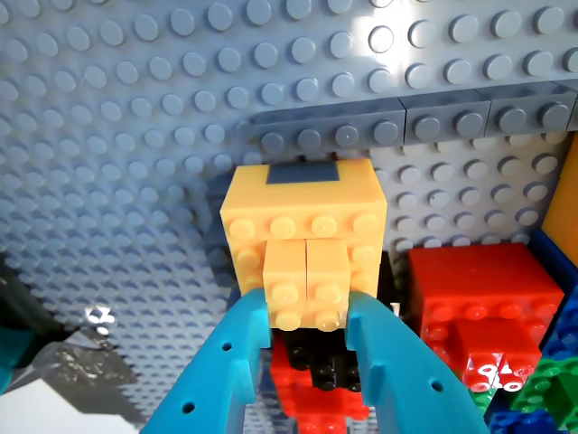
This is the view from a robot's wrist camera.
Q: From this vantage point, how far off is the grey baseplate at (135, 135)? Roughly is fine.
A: About 76 mm from the camera.
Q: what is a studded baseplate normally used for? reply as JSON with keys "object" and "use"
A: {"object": "studded baseplate", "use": "a base for attaching and building with toy bricks"}
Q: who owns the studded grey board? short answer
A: can't tell from the photo
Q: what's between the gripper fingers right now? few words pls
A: a small block of yellow-orange toy bricks
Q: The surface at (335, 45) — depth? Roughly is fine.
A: About 61 mm.
